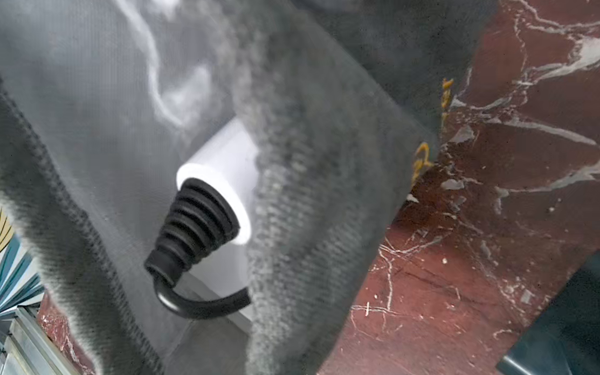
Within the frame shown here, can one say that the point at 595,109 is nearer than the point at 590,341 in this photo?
No

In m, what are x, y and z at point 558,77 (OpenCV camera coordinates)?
(0.149, -0.058, 0.259)

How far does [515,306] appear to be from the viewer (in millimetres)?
233

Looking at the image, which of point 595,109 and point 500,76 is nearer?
point 595,109

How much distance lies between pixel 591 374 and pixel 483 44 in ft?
0.644

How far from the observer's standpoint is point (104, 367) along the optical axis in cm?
8.5

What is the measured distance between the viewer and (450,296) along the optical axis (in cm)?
24.9

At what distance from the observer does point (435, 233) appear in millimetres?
264

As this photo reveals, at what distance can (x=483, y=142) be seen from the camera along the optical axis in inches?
10.52

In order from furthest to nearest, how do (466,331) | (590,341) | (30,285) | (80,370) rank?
(30,285) → (80,370) → (466,331) → (590,341)

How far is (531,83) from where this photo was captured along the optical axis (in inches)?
10.40

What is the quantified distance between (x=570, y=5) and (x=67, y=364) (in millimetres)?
589

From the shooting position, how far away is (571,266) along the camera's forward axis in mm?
229

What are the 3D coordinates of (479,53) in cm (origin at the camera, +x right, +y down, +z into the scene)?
(11.6, -8.2, 28.4)

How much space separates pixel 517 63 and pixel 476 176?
7.1 cm

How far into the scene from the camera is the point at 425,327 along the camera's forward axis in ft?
0.818

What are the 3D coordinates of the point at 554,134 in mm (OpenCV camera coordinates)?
(145, -26, 251)

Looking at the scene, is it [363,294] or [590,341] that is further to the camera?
[363,294]

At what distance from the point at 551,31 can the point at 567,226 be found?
0.114 meters

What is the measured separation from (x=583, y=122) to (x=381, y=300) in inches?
5.86

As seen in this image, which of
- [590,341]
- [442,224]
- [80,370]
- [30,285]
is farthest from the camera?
[30,285]

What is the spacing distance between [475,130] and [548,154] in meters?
0.041

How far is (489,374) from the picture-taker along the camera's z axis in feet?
0.750
